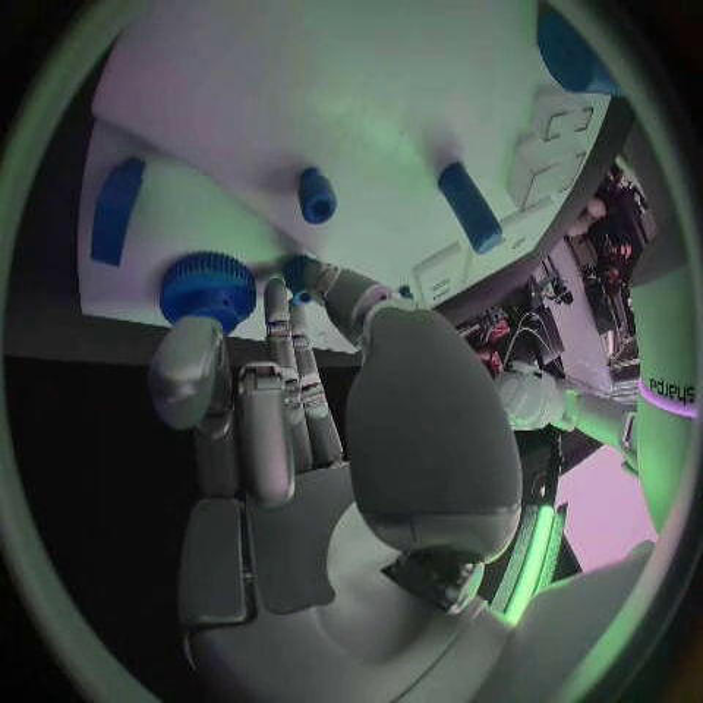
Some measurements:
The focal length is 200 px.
- How far is the knurled blue wheel at column 210, row 286 from me, looking through this camera, in centimeters?
- 9.1 cm
- How far is the spot at column 305, row 233 from me, looking through this camera, in centimeters?
- 9.3 cm
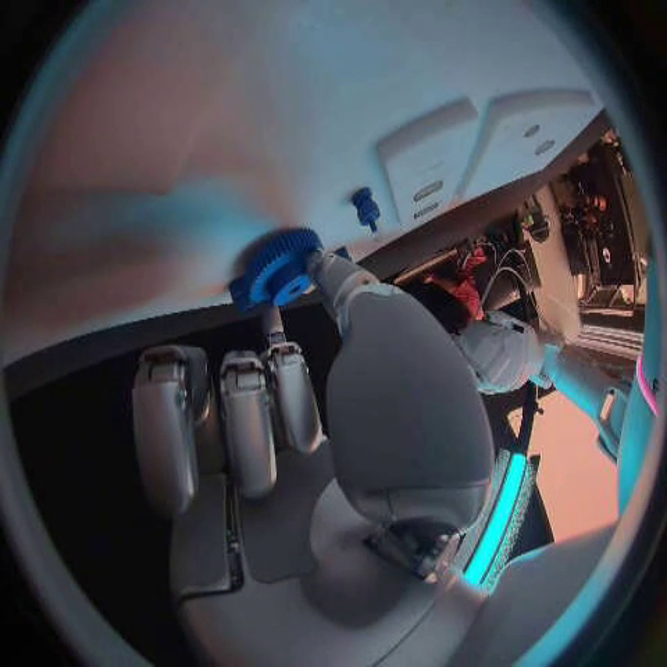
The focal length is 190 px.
- How far is the small blue peg at column 366, row 207 from me, looking through this camera, in centimeters?
- 10.3 cm
- How far is the spot at column 259, row 280 from me, looking through this camera, in centimeters?
- 12.2 cm
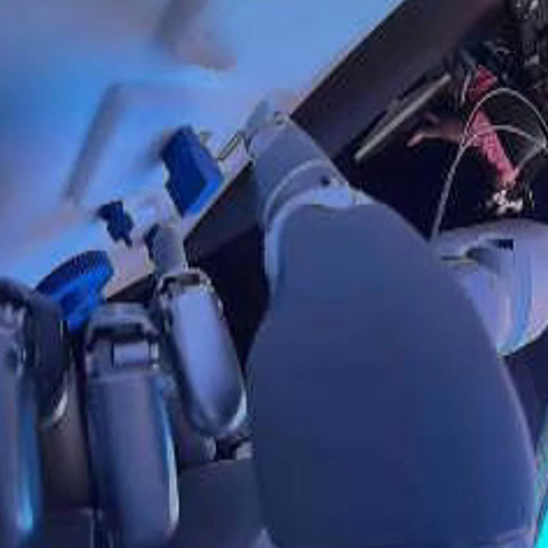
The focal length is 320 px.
- How far is the spot at column 119, row 82 from me, looking through this camera, in centimeters?
- 8.7 cm
- How far is the spot at column 135, row 101 from me, looking through this camera, in centimeters?
- 9.3 cm
